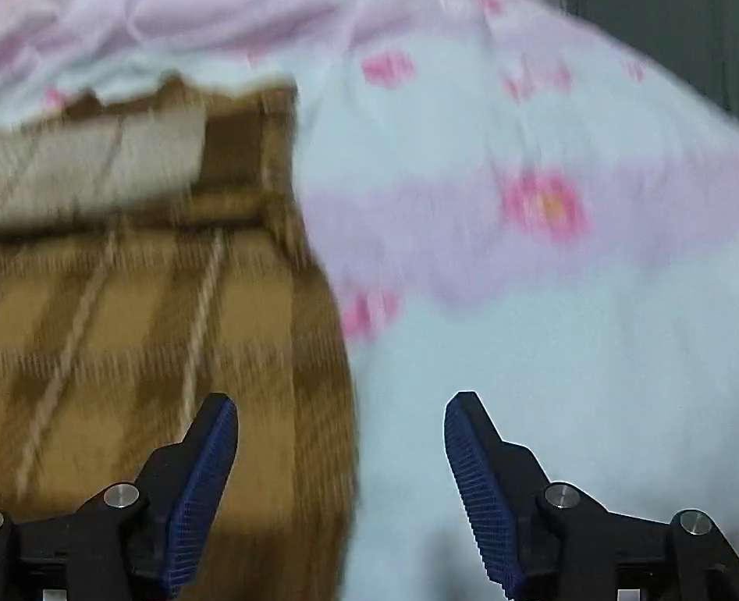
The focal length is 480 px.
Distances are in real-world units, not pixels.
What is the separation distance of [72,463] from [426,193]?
29.3 centimetres

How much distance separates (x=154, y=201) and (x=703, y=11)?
5.757 feet

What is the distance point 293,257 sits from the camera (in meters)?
0.309

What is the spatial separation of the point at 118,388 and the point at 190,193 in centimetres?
16.3

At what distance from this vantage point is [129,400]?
0.682ft

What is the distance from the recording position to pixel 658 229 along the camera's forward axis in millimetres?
338

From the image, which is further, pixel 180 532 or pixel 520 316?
pixel 520 316

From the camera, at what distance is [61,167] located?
1.106ft

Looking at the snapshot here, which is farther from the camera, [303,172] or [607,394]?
[303,172]

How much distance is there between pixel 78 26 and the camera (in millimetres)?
448

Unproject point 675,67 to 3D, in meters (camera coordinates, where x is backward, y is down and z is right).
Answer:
(-1.340, -0.819, 1.133)

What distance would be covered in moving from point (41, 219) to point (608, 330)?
1.303ft

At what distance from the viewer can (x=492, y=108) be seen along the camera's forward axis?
1.424 feet

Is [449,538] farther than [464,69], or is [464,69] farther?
[464,69]

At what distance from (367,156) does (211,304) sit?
0.188 meters

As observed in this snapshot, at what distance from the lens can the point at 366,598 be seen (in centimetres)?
15.0

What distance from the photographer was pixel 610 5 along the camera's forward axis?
1.563 m

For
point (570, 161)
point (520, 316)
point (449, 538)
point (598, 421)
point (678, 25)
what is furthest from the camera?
point (678, 25)

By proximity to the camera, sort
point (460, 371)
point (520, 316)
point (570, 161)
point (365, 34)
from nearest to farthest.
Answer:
point (460, 371)
point (520, 316)
point (570, 161)
point (365, 34)

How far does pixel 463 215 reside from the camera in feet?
1.125

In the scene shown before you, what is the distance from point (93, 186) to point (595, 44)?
0.662m

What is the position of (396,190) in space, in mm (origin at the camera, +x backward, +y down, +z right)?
(-355, -82, 20)

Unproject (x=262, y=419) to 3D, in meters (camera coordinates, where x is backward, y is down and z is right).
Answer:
(-0.201, 0.052, -0.046)
